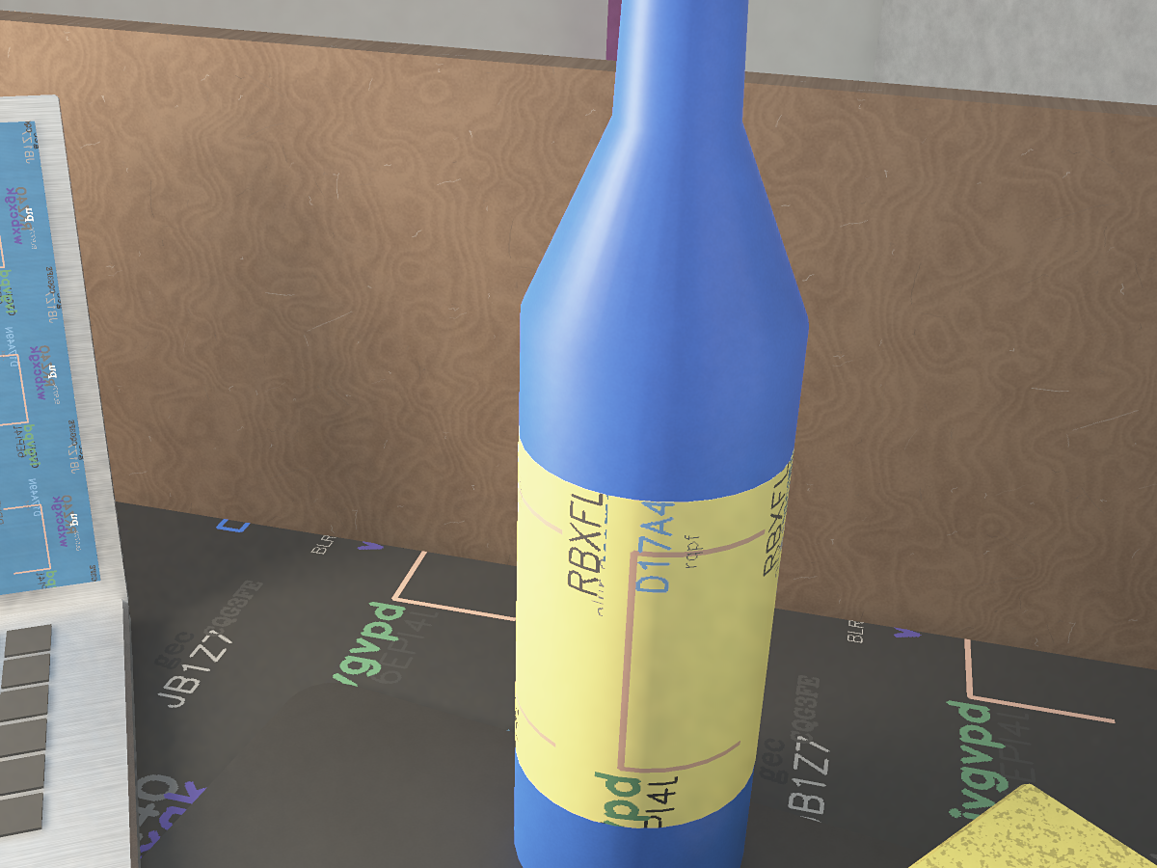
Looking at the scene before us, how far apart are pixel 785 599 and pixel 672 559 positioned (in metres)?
0.262

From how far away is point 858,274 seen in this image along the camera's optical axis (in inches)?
19.91

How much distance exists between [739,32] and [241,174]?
309 millimetres

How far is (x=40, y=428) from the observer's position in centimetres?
49.1

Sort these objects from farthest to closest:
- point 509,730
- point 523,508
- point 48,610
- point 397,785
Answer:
point 48,610 > point 509,730 > point 397,785 > point 523,508

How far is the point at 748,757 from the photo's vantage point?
0.387m

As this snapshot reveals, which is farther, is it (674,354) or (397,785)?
(397,785)

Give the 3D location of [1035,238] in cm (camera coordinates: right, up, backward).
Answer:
(17.1, 7.3, -48.4)

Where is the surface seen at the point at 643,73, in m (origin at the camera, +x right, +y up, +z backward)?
(0.015, 0.084, -0.300)

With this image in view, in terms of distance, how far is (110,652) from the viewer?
1.587ft

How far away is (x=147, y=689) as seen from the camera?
48.8 cm

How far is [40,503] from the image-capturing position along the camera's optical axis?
0.497m

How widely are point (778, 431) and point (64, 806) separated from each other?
0.261m

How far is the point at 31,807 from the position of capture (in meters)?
0.411

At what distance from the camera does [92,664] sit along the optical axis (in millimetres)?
477

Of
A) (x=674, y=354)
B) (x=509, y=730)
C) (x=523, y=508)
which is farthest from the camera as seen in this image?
(x=509, y=730)

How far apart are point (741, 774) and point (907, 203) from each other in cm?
22.8

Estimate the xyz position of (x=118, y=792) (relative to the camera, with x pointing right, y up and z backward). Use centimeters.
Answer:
(-15.0, -11.7, -42.0)

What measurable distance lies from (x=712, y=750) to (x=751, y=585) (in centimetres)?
5.4

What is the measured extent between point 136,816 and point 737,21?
304 mm

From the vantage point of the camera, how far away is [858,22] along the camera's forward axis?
3718 millimetres

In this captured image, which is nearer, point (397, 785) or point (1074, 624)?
point (397, 785)
